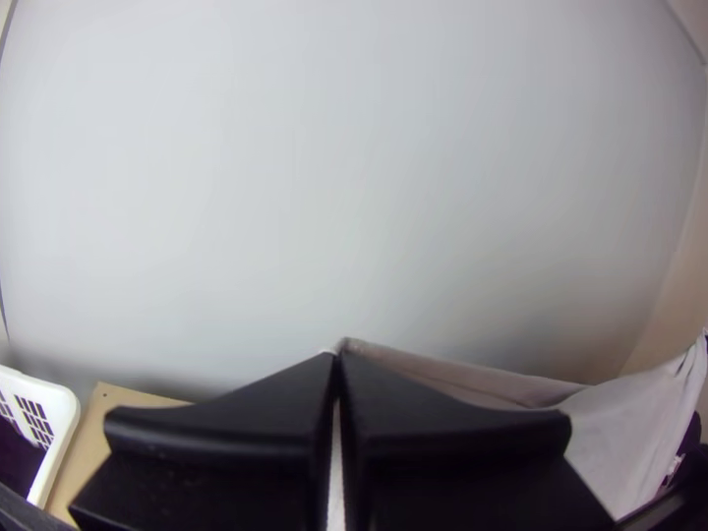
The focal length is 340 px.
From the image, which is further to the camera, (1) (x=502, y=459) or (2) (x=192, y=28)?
(2) (x=192, y=28)

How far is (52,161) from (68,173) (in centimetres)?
4.7

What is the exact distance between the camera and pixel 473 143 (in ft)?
1.621

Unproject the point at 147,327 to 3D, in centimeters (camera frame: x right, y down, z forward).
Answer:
(-36.8, 11.1, 52.1)

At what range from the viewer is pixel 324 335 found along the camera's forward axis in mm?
576

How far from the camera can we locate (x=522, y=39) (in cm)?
43.9

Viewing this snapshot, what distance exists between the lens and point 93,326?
1.647 ft

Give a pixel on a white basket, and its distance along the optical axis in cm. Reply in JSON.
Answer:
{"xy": [62, 401], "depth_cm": 33.4}

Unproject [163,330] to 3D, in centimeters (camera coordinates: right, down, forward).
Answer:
(-33.7, 11.6, 52.8)

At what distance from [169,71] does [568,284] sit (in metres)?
0.857

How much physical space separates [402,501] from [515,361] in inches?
30.75

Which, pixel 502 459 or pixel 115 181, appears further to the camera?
pixel 115 181

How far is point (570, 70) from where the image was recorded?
0.469m

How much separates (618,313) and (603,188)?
1.324 ft

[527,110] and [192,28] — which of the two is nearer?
[192,28]

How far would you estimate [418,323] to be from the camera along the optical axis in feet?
1.971

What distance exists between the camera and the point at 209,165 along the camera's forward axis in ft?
1.462

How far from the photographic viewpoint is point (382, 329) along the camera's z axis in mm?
592
